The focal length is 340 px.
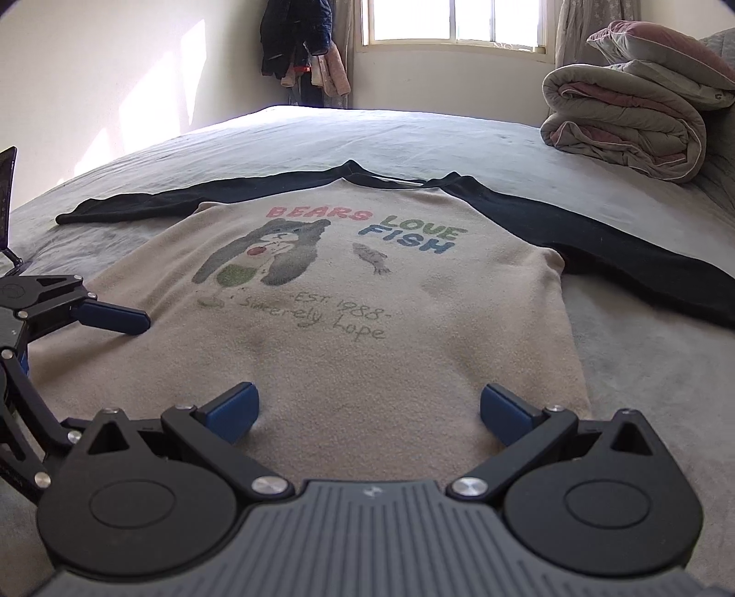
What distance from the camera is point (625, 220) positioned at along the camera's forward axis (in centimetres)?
34.1

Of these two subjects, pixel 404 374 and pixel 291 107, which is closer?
pixel 404 374

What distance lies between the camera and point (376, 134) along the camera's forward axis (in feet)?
2.53

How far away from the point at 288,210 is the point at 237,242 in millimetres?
80

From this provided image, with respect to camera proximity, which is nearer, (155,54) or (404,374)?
(404,374)

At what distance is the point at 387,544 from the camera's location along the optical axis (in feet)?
0.13

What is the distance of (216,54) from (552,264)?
8.216 feet

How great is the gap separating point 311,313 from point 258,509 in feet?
0.52

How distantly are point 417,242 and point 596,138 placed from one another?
30.84 inches

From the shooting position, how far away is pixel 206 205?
34.4cm

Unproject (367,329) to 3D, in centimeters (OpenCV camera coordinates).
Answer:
(-0.1, 1.3, 18.9)

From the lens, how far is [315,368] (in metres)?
0.17

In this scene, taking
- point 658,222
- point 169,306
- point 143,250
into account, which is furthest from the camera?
point 658,222

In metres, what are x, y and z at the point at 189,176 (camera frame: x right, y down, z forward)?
(-0.337, -0.241, 0.543)

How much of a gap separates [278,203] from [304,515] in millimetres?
364

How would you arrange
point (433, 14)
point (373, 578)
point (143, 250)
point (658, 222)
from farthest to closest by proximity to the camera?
point (433, 14), point (658, 222), point (143, 250), point (373, 578)

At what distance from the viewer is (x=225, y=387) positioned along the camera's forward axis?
15.7cm

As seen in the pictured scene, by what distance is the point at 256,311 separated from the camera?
0.672ft

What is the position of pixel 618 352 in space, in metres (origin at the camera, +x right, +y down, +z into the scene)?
(0.152, 0.029, 0.168)

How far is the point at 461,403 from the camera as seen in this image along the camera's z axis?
145mm

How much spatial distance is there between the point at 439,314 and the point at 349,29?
9.019 feet

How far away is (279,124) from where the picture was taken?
3.519 feet

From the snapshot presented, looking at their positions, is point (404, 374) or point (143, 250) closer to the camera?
point (404, 374)
